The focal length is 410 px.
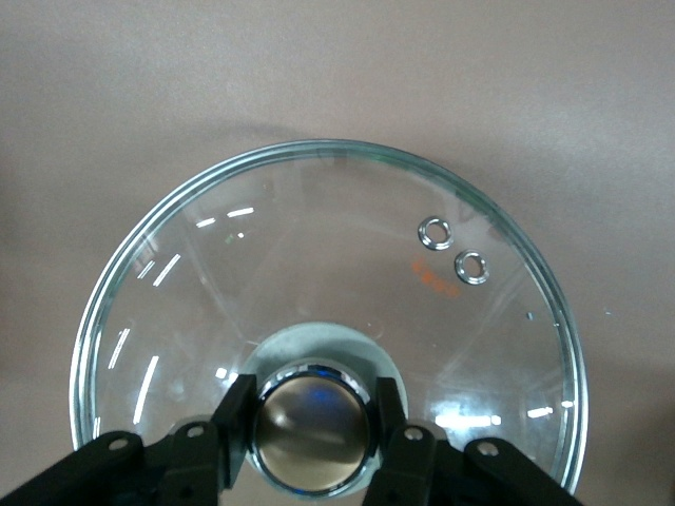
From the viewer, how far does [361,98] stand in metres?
0.272

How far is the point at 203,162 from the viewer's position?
0.287 metres

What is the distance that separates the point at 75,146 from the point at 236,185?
15.2cm

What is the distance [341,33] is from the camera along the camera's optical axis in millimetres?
260

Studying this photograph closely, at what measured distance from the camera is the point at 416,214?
9.86 inches

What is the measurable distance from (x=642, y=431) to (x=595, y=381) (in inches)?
2.87

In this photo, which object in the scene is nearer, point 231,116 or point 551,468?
point 551,468

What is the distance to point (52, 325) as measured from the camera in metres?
0.329

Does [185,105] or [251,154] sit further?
[185,105]

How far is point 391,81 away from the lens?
0.269 metres

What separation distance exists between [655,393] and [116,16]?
497 millimetres

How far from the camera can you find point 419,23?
0.258 m

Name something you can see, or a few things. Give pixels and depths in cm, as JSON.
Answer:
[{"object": "coppery knob", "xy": [313, 427], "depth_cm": 13.2}, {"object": "lid", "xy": [317, 306], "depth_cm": 26.7}]

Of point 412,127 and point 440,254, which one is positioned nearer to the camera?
point 440,254

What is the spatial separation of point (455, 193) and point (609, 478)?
1.163ft

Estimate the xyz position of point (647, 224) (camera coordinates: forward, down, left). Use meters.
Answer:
(0.297, -0.025, -0.224)

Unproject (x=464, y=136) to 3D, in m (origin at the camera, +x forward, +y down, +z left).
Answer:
(0.279, -0.083, -0.085)

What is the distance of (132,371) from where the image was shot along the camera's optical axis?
8.27 inches
